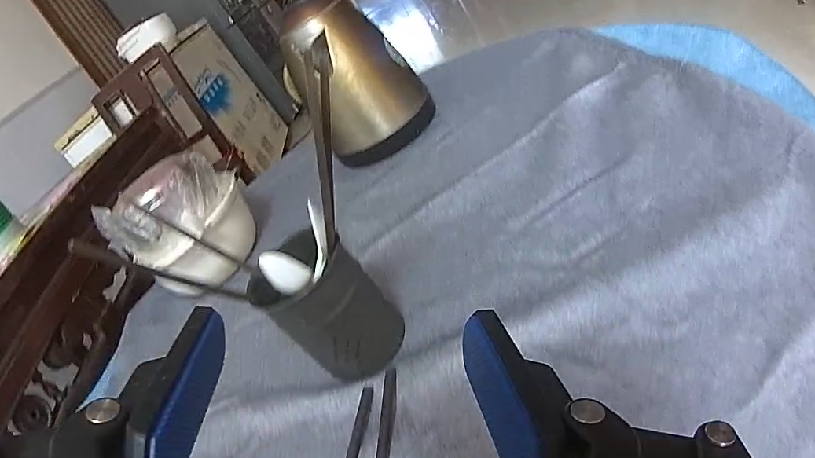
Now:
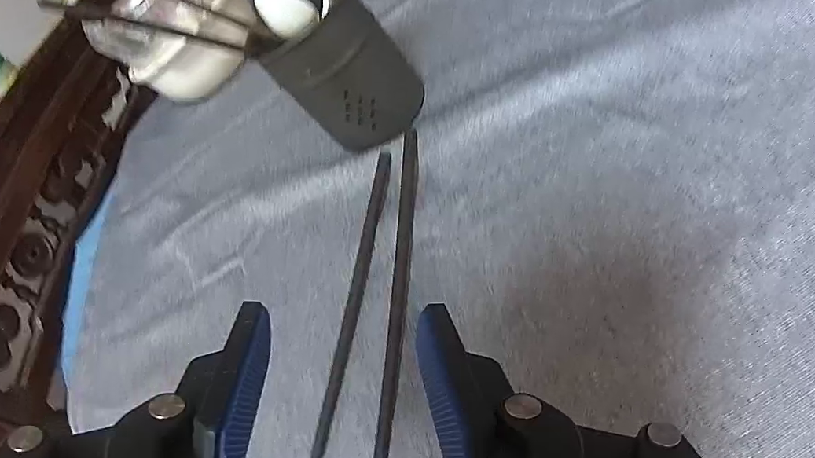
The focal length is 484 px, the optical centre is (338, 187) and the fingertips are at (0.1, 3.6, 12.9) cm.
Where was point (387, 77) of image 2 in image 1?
[372, 324]
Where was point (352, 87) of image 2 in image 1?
[341, 334]
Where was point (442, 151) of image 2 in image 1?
[416, 389]
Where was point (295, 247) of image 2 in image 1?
out of view
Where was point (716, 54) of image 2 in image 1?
[662, 296]
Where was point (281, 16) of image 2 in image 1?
[280, 275]
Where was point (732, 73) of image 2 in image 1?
[674, 314]
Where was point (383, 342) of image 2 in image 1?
out of view
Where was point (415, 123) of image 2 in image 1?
[394, 361]
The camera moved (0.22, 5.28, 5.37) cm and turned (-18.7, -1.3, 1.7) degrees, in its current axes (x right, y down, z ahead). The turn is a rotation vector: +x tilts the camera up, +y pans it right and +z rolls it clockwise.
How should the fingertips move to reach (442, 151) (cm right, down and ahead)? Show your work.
In image 1: (416, 389)
Lens distortion: too large to triangulate
Estimated depth: about 28.6 cm
Right of the camera = (x - centre x) * depth / focal length = (442 - 338) * 28.6 / 484 = 6.1 cm
Down from the camera = (y - centre y) * depth / focal length = (151 - 187) * 28.6 / 484 = -2.1 cm
Offset = (right, down, depth) - fingertips = (6.1, -2.1, 28.6) - (0.1, 3.6, 12.9) = (6.0, -5.7, 15.7) cm
Between the fingers? no
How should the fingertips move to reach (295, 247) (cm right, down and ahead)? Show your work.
In image 1: out of view, so can't triangulate
Estimated depth: about 32.1 cm
Right of the camera = (x - centre x) * depth / focal length = (295 - 338) * 32.1 / 484 = -2.9 cm
Down from the camera = (y - centre y) * depth / focal length = (247 - 187) * 32.1 / 484 = 4.0 cm
Offset = (right, down, depth) - fingertips = (-2.9, 4.0, 32.1) - (0.1, 3.6, 12.9) = (-3.0, 0.4, 19.2) cm
Between the fingers? no
